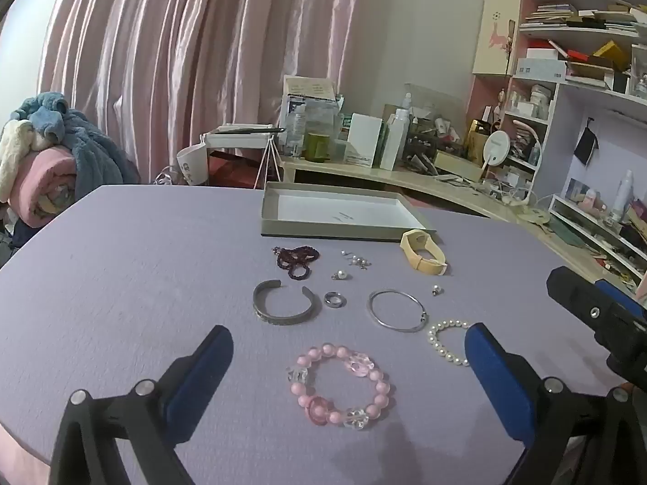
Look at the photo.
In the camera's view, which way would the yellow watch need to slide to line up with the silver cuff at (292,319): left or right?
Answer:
left
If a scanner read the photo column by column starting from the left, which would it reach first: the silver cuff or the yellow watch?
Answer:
the silver cuff
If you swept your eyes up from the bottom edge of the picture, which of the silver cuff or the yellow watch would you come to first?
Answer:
the silver cuff
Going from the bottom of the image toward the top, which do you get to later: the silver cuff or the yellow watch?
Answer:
the yellow watch
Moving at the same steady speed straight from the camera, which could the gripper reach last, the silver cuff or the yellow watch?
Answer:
the yellow watch
